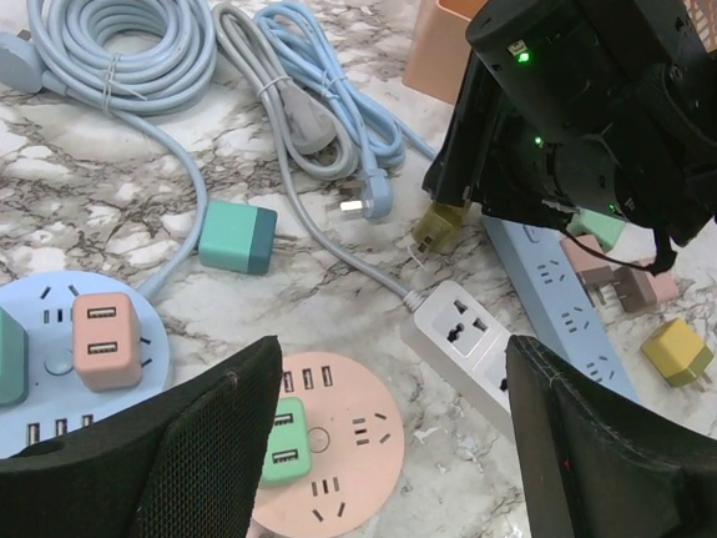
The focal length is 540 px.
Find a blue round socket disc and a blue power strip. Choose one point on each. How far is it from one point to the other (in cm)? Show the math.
Blue round socket disc: pixel (36, 348), depth ~ 28.6 cm
Blue power strip: pixel (560, 298), depth ~ 42.3 cm
Gap in the image plane ~ 31.6 cm
Depth gap = 42.3 - 28.6 = 13.7 cm
Straight-line distance = sqrt(gap in the image plane**2 + depth gap**2) = sqrt(31.6**2 + 13.7**2) = 34.4 cm
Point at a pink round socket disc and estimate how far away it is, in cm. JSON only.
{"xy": [336, 442], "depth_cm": 32.2}
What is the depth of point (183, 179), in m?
0.385
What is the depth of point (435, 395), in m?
0.387
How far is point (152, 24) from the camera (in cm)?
40.2
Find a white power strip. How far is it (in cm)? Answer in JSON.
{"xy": [466, 342], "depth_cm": 37.7}
